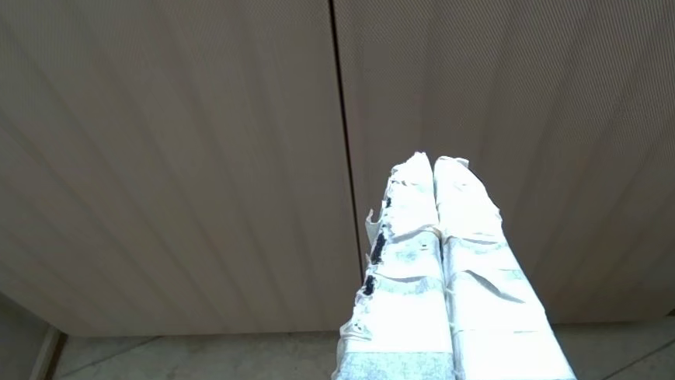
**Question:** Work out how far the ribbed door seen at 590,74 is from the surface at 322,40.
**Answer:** 17.2 centimetres.

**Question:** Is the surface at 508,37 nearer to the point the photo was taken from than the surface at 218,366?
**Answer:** Yes.

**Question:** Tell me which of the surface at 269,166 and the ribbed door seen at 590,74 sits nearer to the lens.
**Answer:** The ribbed door seen at 590,74.

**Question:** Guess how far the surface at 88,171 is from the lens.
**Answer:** 41.9 centimetres.

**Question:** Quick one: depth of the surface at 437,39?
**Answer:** 29.6 centimetres.

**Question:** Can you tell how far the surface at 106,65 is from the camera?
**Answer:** 32.9 centimetres.

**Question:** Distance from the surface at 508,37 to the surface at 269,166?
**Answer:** 20.1 centimetres.

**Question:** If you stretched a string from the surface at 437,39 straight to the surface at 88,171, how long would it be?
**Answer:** 29.1 centimetres.

